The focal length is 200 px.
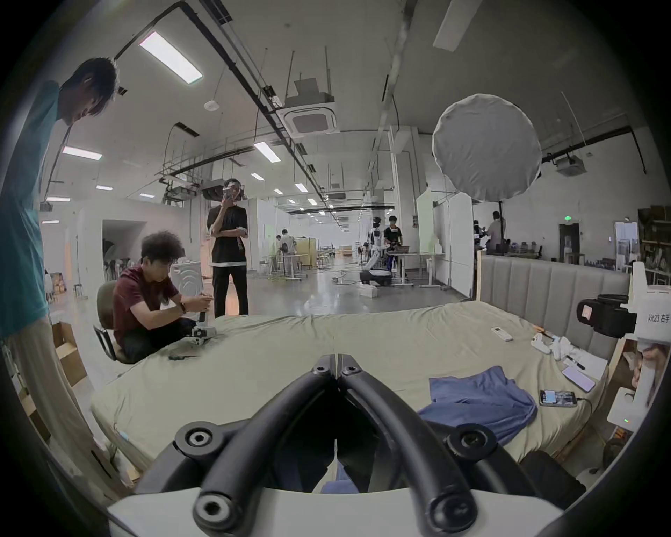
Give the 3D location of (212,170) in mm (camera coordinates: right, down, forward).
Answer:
(-4855, -3907, 6224)

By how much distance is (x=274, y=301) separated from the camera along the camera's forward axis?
12.184 ft

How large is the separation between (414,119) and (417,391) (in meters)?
7.442

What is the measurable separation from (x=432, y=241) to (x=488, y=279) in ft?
9.881

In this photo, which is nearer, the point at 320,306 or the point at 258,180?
the point at 320,306

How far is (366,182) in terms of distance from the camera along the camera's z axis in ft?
26.133

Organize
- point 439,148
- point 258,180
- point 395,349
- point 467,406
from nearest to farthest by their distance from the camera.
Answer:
1. point 467,406
2. point 395,349
3. point 439,148
4. point 258,180

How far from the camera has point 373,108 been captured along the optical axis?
4695mm

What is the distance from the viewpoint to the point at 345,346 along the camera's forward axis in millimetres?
850

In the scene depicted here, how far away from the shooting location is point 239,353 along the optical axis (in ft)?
2.558

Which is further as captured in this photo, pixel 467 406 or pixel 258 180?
pixel 258 180

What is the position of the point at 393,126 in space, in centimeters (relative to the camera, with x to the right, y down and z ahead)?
(197.0, -487.7, 547.3)

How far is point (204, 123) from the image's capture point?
167.38 inches

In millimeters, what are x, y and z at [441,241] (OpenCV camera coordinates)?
(2292, -599, 3896)

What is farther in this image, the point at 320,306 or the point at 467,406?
the point at 320,306

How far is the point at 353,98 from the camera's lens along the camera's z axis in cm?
429.1

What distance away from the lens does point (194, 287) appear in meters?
2.309

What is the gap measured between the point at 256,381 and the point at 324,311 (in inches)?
93.65

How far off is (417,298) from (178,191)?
8.282m

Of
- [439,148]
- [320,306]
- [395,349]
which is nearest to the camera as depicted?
[395,349]

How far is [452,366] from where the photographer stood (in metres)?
0.591

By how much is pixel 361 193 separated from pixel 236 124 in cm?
554.1

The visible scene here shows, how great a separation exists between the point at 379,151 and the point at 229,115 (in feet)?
17.762
